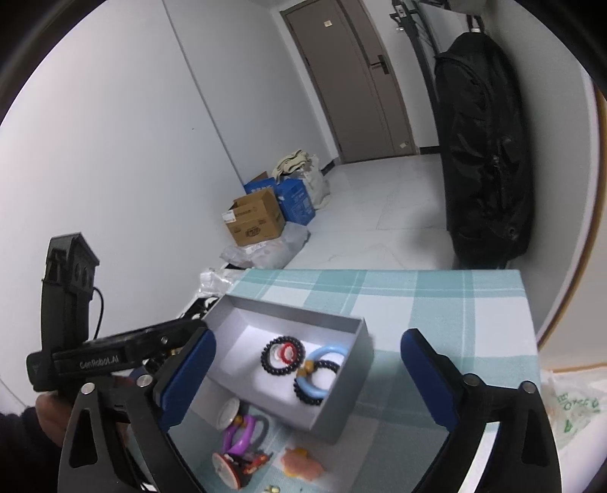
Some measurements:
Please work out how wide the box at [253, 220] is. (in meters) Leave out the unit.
0.292
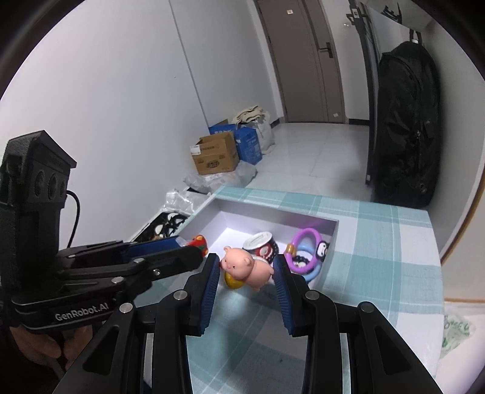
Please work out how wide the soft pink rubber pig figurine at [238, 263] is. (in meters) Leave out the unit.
0.018
